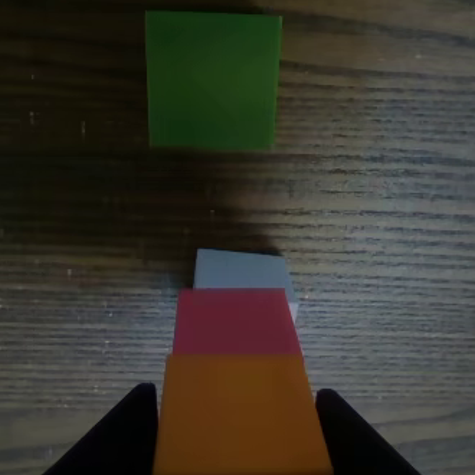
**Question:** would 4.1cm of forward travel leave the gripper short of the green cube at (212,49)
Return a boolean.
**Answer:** False

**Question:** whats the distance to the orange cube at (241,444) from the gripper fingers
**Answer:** 0.026m.

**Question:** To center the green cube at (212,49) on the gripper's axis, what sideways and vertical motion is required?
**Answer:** 0.005m to the left, 0.068m up.

